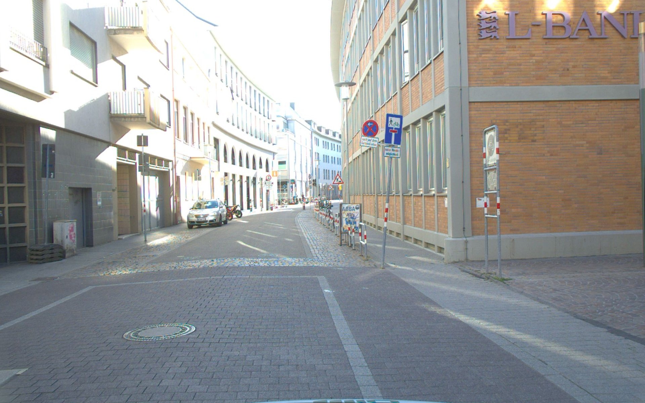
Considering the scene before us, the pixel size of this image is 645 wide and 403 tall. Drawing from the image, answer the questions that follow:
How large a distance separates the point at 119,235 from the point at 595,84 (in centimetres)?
1719

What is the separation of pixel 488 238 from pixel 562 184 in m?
2.20

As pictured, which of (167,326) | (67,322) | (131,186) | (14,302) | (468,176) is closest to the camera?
(167,326)

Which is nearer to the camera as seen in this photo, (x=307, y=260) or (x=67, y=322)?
(x=67, y=322)

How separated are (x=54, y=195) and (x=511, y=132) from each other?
40.8 feet

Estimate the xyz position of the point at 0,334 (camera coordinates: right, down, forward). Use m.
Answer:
(-3.93, 1.56, 6.51)

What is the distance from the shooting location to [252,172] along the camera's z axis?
68.9m

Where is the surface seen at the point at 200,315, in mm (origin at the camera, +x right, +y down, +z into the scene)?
(-1621, 1421, 6914)

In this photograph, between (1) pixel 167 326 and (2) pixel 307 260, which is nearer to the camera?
(1) pixel 167 326

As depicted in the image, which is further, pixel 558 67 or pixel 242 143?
pixel 242 143

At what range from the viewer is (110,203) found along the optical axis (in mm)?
20225

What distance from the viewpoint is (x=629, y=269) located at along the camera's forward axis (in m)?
10.1

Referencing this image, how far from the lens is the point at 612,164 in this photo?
12.5m

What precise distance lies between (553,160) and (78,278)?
10881 mm

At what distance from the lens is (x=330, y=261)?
13.0m

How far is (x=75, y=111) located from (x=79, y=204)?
3.16m

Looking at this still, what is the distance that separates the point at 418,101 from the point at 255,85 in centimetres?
5843

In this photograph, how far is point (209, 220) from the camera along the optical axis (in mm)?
28374

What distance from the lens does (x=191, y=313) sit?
712 cm

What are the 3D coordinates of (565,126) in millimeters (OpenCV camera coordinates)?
(5470, -1580, 12456)

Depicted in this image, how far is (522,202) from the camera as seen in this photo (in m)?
12.4

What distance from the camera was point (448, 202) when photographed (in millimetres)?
12495

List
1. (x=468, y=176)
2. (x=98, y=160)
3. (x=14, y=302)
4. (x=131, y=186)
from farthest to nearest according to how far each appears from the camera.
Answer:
(x=131, y=186), (x=98, y=160), (x=468, y=176), (x=14, y=302)
